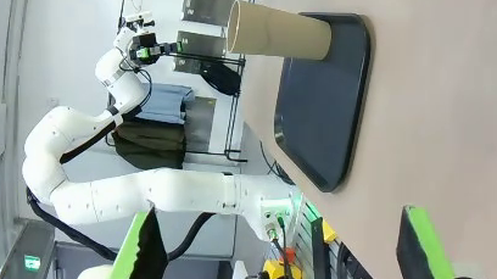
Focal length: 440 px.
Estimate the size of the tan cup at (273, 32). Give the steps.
True span ~ 16.9 cm
Opposite edges: (228, 25), (329, 41)
Apparent span = sqrt((329 - 228)**2 + (41 - 25)**2) = 102 px
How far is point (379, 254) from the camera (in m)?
0.495
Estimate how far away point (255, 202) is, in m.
1.129
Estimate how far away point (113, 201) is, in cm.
103.4
